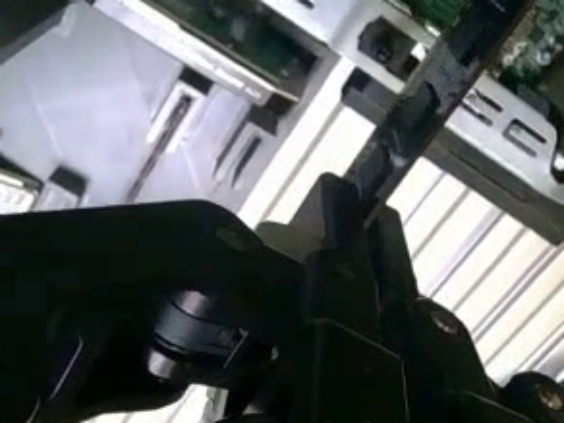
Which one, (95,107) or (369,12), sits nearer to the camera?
(369,12)

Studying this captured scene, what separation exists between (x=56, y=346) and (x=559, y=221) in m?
0.176

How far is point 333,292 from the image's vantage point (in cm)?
10.9

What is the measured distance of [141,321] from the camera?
102mm

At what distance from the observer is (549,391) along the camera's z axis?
0.375 ft

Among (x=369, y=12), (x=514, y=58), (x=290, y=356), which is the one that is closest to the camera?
(x=290, y=356)

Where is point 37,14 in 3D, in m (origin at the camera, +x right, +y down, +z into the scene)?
(-0.100, -0.081, 0.322)

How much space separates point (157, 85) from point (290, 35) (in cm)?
7.6

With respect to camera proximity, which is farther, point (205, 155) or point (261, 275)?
point (205, 155)

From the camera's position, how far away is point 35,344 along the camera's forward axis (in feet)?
0.255

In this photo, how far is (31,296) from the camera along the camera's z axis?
0.275 ft

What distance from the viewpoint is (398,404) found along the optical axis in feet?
0.285

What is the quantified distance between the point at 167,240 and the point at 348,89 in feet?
0.439

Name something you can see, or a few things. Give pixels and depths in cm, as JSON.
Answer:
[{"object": "ram", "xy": [470, 29], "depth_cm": 14.0}]

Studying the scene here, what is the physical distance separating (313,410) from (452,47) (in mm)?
86

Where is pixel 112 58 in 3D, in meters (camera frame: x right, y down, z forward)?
(-0.077, -0.070, 0.359)

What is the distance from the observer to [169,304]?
3.99 inches

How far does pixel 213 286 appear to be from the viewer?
0.343 ft
